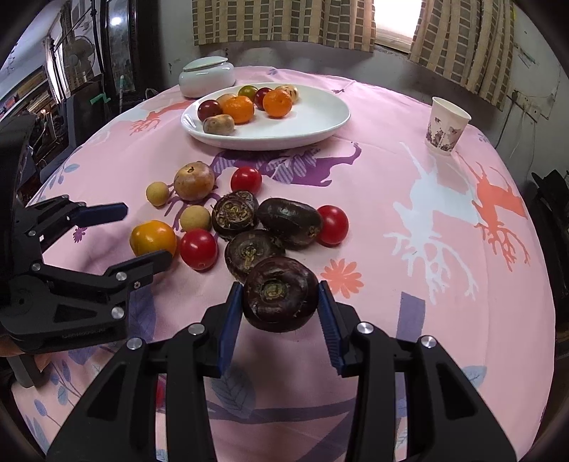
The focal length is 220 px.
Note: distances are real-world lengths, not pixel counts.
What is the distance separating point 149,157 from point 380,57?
3.253 ft

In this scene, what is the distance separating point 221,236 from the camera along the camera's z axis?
17.3cm

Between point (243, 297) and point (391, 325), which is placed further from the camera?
point (391, 325)

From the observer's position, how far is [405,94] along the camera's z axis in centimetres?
73.5

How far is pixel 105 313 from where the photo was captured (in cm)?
7.6

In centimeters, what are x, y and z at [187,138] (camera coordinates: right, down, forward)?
(-14.1, -14.0, 28.4)

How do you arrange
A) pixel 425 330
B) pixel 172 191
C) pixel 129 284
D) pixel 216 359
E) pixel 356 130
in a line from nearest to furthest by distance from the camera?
1. pixel 216 359
2. pixel 129 284
3. pixel 425 330
4. pixel 172 191
5. pixel 356 130

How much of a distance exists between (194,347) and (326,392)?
3.77 inches

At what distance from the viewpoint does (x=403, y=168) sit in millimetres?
244

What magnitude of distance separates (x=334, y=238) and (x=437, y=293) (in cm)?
10.3

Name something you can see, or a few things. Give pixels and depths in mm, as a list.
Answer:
- dark purple-brown fruit (280, 295): 109 mm

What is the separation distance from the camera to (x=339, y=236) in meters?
0.168

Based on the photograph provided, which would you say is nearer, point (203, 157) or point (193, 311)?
point (193, 311)

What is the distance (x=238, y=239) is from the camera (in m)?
0.158

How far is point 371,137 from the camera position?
0.289 metres

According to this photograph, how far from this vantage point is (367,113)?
0.340 m

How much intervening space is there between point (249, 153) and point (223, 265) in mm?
152

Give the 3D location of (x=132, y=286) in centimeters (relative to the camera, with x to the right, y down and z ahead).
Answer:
(-9.2, 3.3, 10.9)
